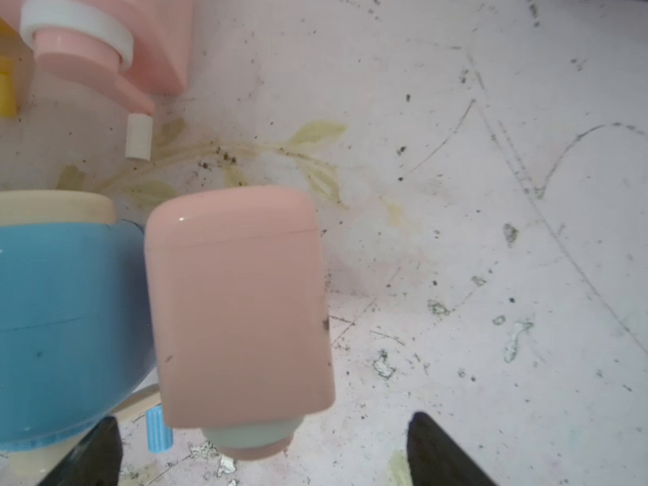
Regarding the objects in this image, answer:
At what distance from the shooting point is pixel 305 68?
0.602ft

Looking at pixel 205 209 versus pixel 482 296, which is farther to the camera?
pixel 482 296

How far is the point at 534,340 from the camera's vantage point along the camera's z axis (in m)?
0.201

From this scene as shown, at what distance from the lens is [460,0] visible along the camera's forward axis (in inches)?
7.75

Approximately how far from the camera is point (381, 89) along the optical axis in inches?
7.47

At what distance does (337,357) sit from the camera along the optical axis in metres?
0.185

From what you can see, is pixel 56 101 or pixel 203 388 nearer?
pixel 203 388

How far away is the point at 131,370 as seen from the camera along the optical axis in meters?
0.109

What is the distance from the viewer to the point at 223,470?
175 mm

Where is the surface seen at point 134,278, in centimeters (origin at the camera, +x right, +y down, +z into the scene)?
(-6.4, 1.1, 11.5)

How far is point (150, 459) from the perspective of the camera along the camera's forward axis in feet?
0.556

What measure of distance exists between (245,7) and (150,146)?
3.33 inches

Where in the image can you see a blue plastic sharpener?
(35, 320)

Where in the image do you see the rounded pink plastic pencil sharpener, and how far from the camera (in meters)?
[236,303], 0.099 meters

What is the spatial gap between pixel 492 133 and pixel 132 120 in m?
0.176

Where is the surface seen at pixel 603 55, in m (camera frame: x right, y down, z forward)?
(0.140, -0.090, 0.208)

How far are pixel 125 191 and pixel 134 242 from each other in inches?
2.38

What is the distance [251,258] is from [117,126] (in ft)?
0.404

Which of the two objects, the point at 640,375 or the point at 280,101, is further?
the point at 640,375
